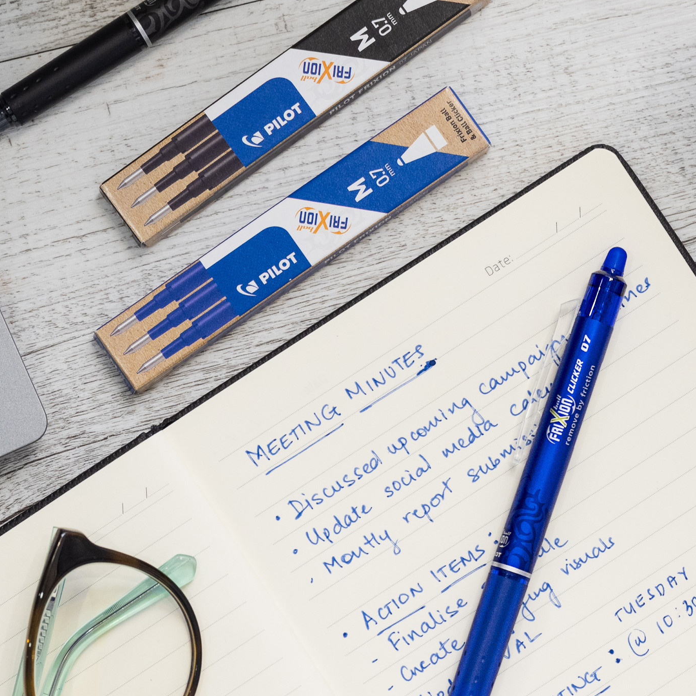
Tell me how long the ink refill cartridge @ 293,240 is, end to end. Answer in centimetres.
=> 11.4
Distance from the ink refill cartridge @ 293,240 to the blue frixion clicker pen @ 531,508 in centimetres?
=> 9.4
